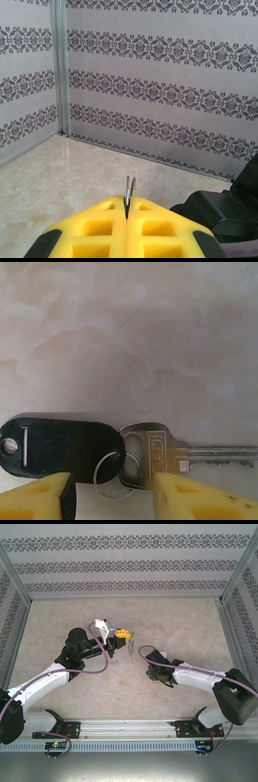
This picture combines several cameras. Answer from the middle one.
the keys at pixel column 135, row 447 along-axis offset from the jaw tips: 21 mm.
the keys at pixel column 135, row 447 sideways correction: Right 8 mm.
